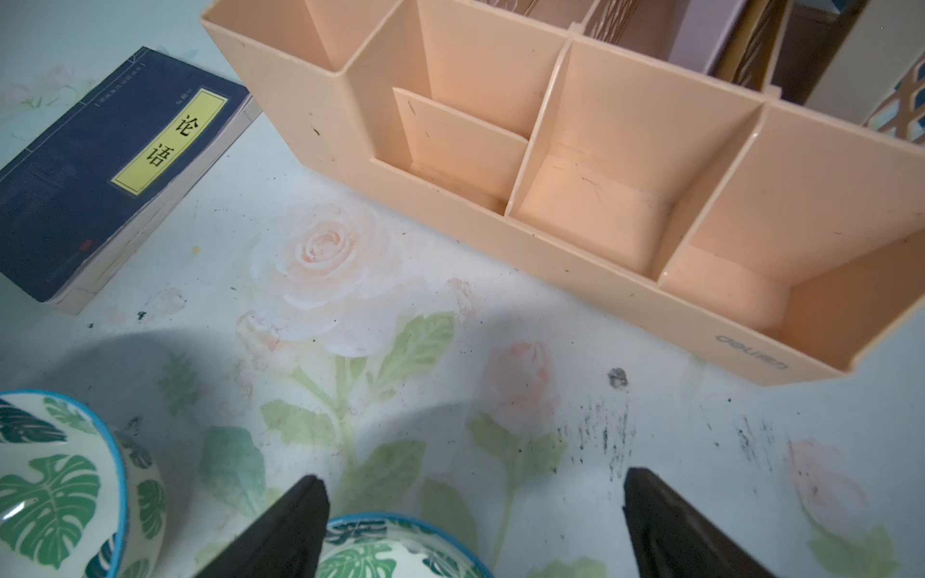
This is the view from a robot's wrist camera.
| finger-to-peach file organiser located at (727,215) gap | 0.185m |
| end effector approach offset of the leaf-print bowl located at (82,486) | 0.038m |
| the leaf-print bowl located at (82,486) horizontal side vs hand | left |
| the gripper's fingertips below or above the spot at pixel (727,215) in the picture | below |
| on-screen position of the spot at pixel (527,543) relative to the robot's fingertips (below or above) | below |
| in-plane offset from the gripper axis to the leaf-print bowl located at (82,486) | left: 0.187m, then down: 0.058m |
